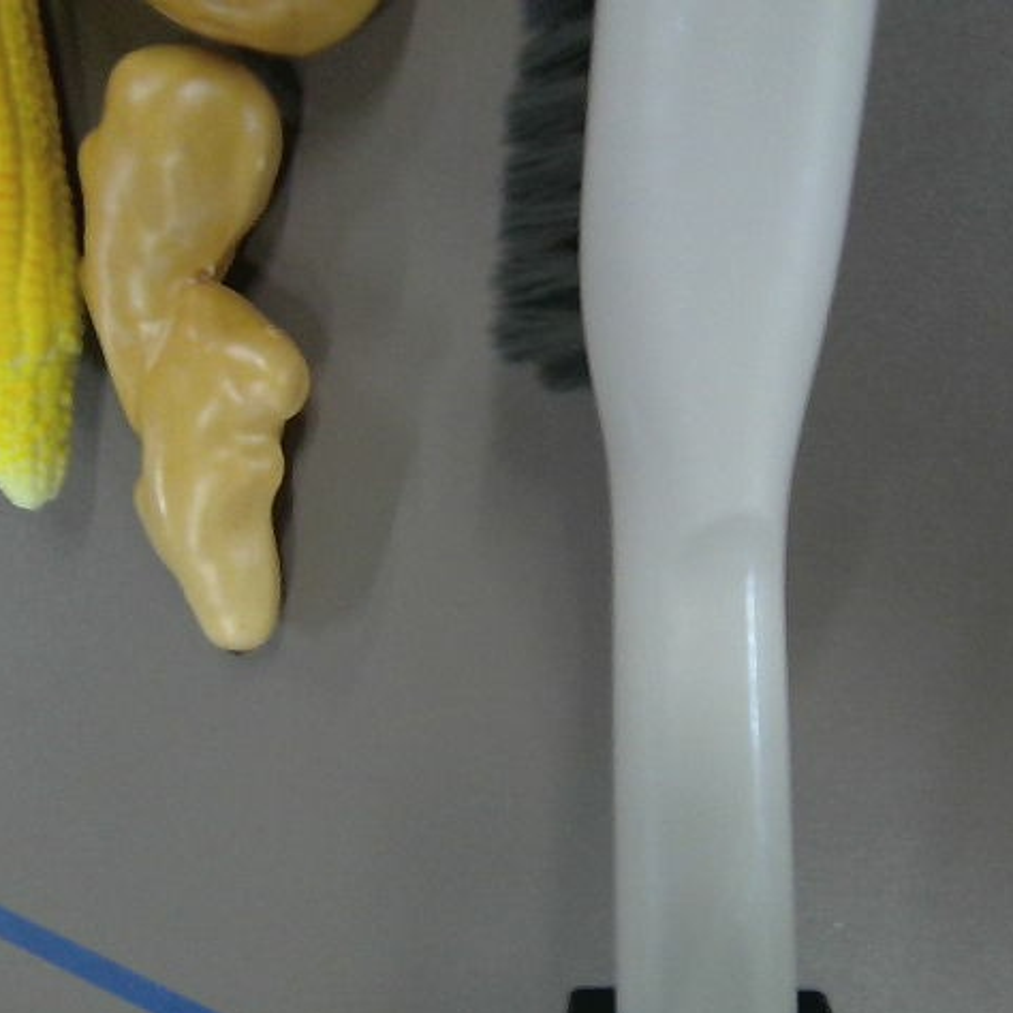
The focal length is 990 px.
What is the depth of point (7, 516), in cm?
27.0
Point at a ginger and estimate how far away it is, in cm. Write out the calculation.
Position in the image: (180, 154)
Edge pixels: (164, 45), (228, 649)
Apparent size = sqrt((228 - 164)**2 + (649 - 45)**2) = 607 px
Real size ~ 13.8 cm
Depth = focal length * real size / apparent size = 990 * 13.8 / 607 = 22.5 cm
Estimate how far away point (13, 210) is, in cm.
23.0
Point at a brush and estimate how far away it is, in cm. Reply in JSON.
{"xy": [723, 101], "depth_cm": 10.9}
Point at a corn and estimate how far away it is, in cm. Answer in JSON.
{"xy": [1, 214], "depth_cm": 22.8}
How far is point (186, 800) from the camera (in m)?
0.267
